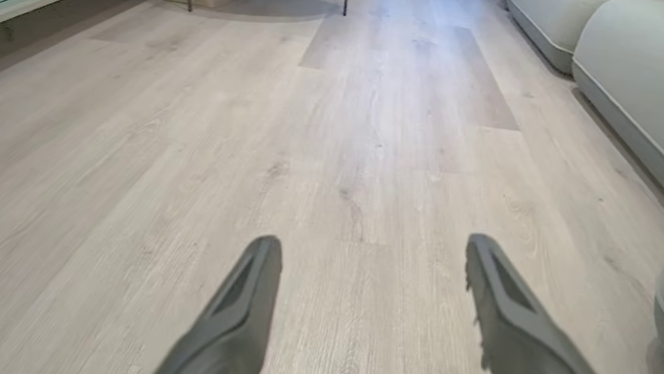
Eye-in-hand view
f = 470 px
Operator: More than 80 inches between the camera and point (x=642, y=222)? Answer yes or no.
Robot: No
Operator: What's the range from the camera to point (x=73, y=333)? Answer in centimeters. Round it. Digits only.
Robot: 70
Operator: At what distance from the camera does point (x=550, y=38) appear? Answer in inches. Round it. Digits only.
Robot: 73
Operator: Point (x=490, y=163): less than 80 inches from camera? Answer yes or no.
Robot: Yes
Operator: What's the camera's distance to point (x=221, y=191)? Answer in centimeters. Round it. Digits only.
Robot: 101
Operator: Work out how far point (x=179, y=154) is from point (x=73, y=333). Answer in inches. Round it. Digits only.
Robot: 20
